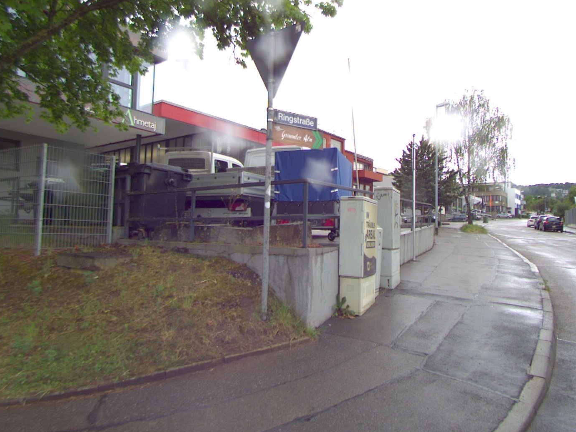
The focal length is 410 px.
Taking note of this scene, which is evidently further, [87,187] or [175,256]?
[87,187]

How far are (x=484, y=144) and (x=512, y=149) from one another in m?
3.97

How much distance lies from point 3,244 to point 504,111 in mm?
41724

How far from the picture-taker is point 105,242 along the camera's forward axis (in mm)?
6476

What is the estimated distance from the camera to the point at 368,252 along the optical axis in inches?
208

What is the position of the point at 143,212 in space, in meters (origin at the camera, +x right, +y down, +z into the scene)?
(-2.31, -0.05, 6.61)

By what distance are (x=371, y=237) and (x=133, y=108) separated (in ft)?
42.5

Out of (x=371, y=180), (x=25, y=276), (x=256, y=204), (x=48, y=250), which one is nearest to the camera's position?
(x=25, y=276)

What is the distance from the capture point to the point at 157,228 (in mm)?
6430

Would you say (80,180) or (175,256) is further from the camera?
(80,180)

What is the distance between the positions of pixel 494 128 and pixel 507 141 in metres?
2.68

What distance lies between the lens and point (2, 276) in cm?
526

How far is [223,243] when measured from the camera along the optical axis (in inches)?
217

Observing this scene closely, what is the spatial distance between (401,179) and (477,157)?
26.5 ft

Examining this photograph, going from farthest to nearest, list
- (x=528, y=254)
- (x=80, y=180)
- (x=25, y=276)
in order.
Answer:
1. (x=528, y=254)
2. (x=80, y=180)
3. (x=25, y=276)

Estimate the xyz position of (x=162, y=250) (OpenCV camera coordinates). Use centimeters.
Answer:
(-172, 45, 566)

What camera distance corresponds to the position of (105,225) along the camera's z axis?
6.78 metres

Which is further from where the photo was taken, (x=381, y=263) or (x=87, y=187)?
(x=87, y=187)

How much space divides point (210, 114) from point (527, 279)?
21.3 m

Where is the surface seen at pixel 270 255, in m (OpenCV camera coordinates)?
(-0.21, 0.42, 4.72)

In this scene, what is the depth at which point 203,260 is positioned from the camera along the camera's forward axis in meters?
5.13

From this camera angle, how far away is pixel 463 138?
3945cm

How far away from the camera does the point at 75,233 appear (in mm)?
7296
